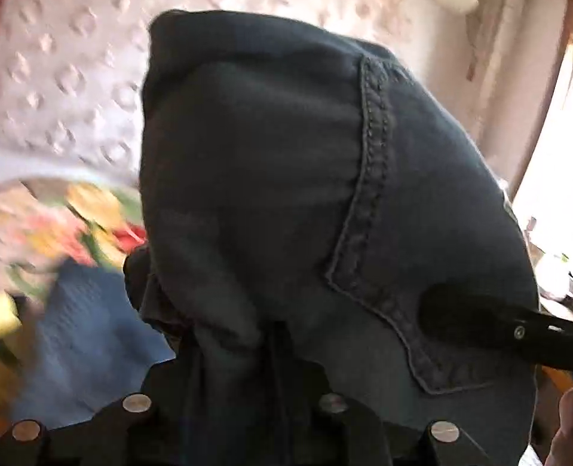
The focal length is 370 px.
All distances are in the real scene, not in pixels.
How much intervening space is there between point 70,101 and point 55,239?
119.4 cm

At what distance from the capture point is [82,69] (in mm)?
1522

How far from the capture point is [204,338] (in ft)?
0.329

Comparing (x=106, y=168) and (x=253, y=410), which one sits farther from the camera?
(x=106, y=168)

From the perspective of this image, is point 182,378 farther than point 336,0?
No

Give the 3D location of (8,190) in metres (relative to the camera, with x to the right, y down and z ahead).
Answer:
(-0.817, -0.136, 0.862)

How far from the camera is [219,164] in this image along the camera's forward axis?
96 mm

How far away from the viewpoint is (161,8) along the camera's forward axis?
1.518 meters

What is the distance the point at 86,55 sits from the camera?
4.914 feet

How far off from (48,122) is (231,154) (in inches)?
78.25

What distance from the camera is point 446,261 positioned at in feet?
0.380

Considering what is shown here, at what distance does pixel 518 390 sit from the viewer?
0.108 meters

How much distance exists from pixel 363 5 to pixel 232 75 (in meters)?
2.165

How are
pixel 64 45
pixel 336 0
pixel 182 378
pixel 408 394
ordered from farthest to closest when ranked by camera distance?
pixel 336 0
pixel 64 45
pixel 408 394
pixel 182 378

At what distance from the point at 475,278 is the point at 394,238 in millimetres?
38

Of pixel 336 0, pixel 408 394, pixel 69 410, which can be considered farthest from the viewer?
pixel 336 0

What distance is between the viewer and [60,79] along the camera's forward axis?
150.1cm

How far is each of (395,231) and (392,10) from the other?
7.457 feet

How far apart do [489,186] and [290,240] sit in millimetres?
75

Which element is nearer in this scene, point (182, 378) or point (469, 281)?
point (182, 378)

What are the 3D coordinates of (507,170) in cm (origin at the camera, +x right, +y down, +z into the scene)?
(134.6, -38.1, 192.3)

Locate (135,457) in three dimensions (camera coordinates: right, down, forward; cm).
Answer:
(-2.9, 4.6, 6.0)

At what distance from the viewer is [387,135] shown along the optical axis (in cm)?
10.4
